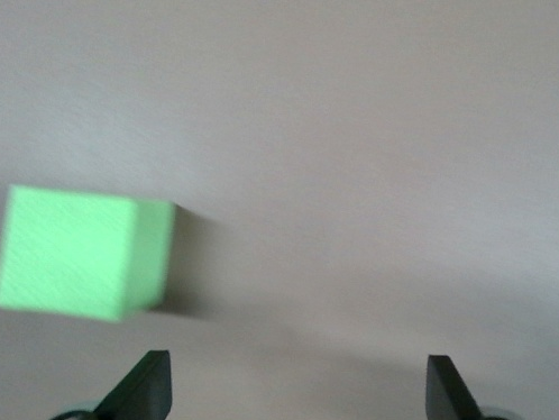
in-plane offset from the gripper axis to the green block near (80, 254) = 10.9cm left; 3.7cm up
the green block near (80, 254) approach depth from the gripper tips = 4.8cm
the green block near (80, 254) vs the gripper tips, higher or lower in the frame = higher
